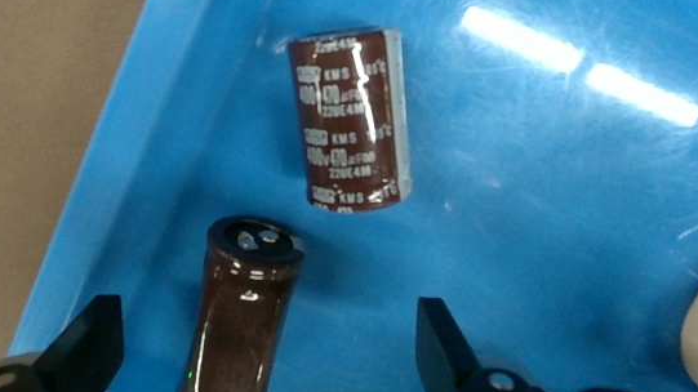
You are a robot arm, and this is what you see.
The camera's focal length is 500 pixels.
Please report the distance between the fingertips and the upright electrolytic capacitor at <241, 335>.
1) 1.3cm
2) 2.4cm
2) 2.4cm

